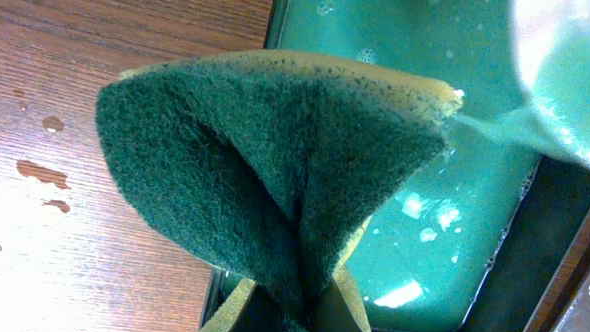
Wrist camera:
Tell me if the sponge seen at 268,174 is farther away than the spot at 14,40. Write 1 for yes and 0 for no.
0
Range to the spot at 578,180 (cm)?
Roughly 17.6 centimeters.
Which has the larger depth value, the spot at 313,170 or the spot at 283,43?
The spot at 283,43.
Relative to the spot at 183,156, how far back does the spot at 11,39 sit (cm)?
Roughly 9.2 centimeters.
